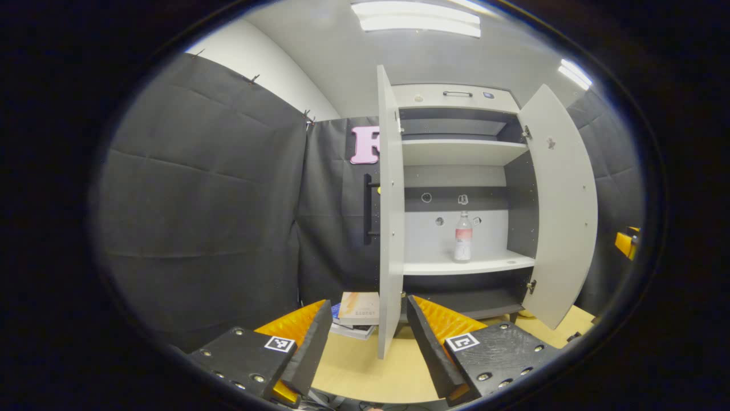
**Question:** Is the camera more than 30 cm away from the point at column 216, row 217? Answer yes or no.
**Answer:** yes

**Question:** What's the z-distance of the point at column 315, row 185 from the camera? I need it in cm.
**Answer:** Approximately 122.5 cm.

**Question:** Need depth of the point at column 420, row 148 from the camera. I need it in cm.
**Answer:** Roughly 65.1 cm.

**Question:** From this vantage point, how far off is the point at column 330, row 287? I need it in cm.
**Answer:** It's about 107.4 cm away.

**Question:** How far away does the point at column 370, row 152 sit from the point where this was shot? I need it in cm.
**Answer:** Around 132.2 cm.

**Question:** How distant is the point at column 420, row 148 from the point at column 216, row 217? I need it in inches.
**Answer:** Roughly 36.8 in.

